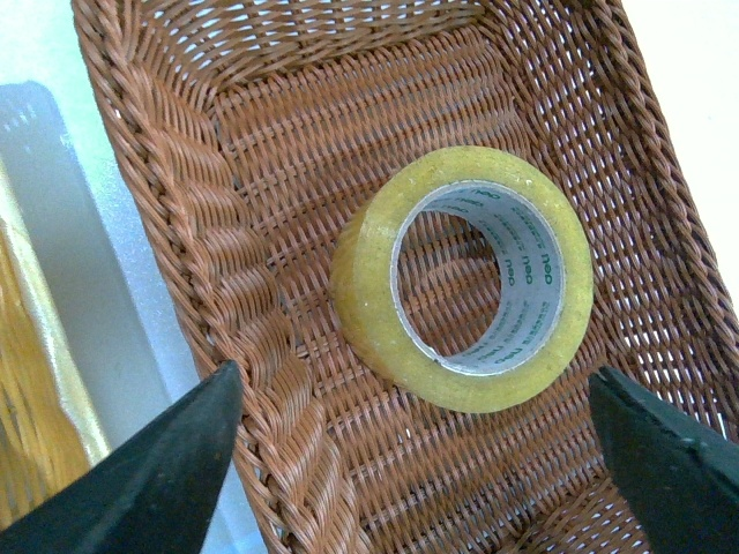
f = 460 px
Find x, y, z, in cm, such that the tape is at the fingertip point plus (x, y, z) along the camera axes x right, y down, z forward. (4.3, -6.2, 9.6)
